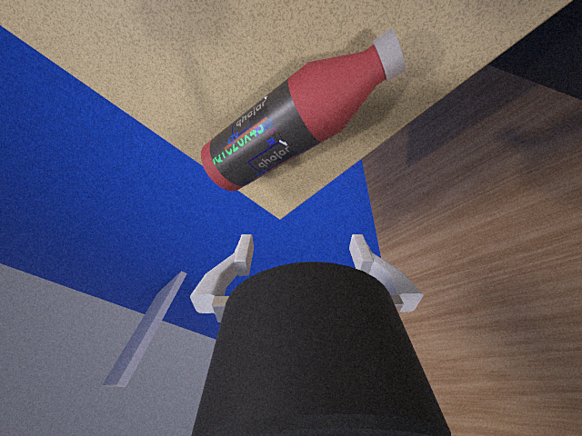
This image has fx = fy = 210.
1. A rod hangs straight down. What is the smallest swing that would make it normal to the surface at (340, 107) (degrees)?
28°
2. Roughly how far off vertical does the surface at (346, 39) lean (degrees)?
90°
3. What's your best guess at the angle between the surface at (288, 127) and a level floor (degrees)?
8°
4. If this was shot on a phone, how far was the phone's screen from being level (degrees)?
45°
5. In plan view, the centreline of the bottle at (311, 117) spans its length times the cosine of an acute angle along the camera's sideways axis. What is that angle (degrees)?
35°
